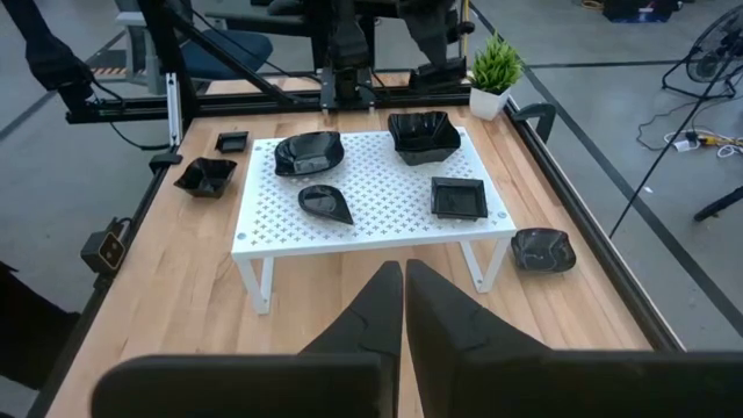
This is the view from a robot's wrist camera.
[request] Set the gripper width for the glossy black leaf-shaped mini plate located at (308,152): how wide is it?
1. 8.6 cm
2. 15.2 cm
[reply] 1
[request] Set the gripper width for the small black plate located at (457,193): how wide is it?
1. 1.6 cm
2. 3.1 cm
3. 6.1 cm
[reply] 3
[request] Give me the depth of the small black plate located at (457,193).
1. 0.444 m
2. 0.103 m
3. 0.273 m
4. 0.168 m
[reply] 1
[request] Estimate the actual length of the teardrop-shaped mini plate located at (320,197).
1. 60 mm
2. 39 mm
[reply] 1
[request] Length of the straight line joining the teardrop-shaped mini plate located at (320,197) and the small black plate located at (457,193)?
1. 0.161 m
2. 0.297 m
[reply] 1
